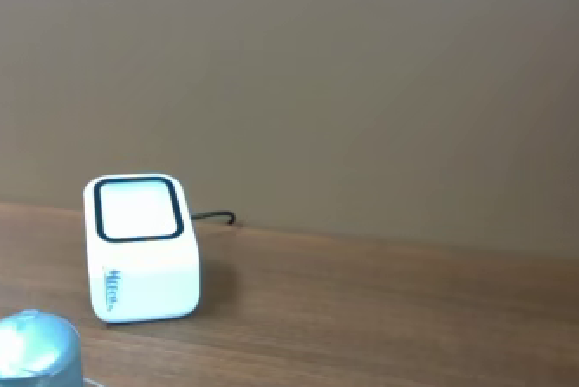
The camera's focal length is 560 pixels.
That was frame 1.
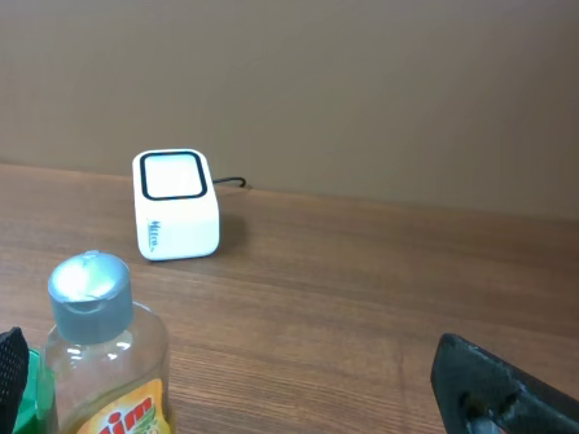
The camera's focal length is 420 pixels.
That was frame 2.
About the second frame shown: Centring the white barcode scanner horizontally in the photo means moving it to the right.
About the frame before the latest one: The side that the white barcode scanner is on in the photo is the left.
